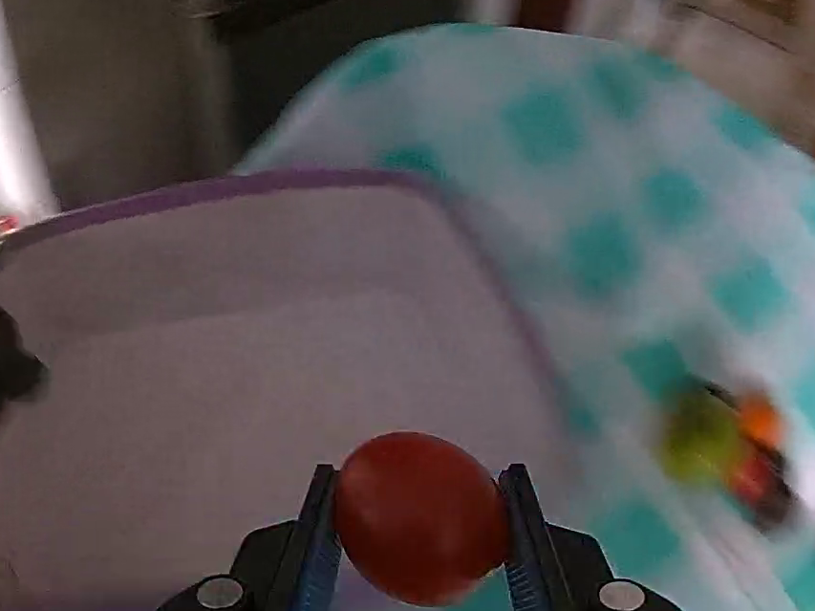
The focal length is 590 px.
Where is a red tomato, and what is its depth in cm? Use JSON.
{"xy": [418, 513], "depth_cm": 10.2}
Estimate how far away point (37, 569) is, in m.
0.280
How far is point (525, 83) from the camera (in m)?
0.407
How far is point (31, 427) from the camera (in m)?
0.334
